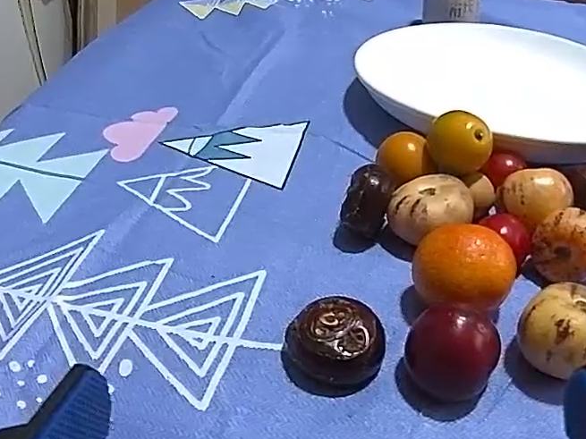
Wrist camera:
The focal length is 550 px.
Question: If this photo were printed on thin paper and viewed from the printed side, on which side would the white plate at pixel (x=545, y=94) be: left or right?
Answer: right

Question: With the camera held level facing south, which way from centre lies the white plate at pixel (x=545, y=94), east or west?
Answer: west

